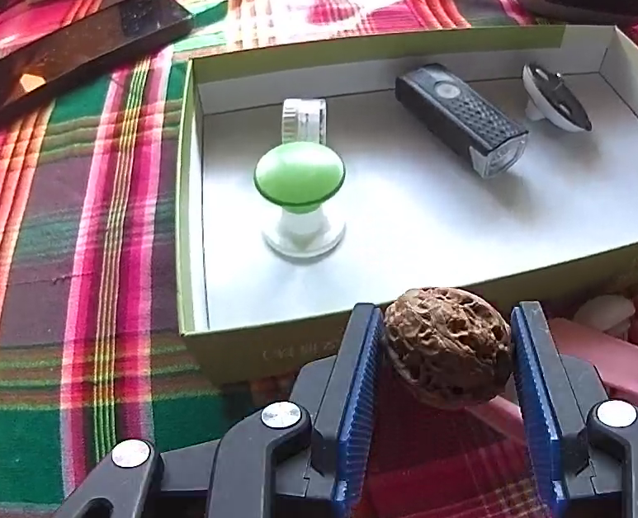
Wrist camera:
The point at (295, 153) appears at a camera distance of 18.8 cm.
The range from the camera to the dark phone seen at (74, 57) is 28.2 cm.
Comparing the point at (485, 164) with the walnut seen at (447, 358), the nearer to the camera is the walnut seen at (447, 358).
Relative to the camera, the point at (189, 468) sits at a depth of 8.1 cm.
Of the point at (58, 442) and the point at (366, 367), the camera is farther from the point at (58, 442).
